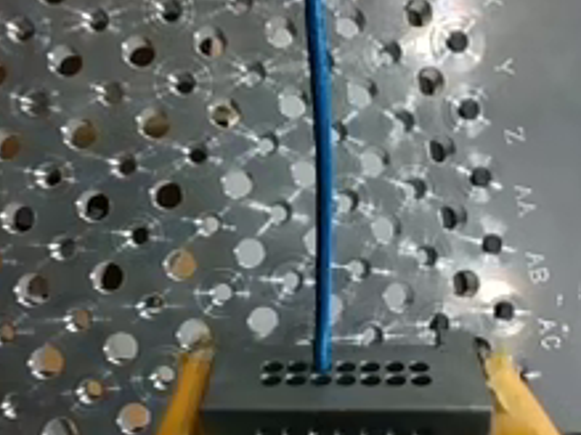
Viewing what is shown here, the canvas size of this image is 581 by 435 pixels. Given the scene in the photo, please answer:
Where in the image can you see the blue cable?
(322, 194)

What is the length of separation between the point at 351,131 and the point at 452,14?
0.046m

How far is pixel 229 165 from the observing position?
8.96 inches

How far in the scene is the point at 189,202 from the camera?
226mm

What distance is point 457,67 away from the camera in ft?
0.770

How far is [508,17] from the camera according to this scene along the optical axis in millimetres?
237

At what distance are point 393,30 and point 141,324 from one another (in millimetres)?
111

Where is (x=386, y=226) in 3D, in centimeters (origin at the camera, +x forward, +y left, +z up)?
(23.0, -2.8, -0.3)

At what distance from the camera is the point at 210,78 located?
0.750 feet

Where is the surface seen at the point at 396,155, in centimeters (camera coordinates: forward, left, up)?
(23.2, -3.1, 1.8)

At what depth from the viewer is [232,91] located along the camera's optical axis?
0.750 feet

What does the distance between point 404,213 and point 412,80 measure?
39 mm

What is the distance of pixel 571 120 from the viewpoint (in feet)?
0.776

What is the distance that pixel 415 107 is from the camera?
0.764ft

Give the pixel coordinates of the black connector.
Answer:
(348, 399)
